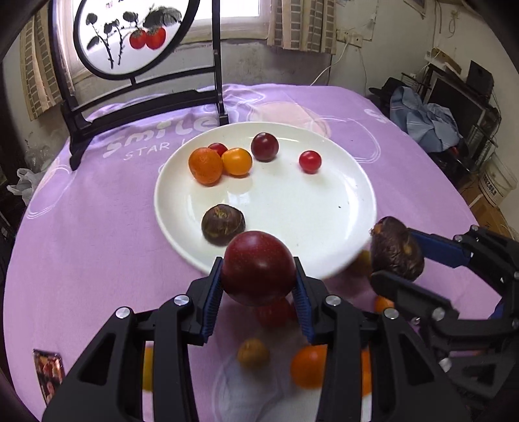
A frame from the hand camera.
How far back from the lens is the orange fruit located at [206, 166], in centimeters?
21.6 cm.
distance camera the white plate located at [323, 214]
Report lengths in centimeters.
22.0 cm.
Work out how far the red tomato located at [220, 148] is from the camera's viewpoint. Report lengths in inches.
9.7 in.
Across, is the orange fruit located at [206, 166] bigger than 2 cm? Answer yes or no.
Yes.
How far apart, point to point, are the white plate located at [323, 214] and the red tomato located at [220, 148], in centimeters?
15.3 cm.
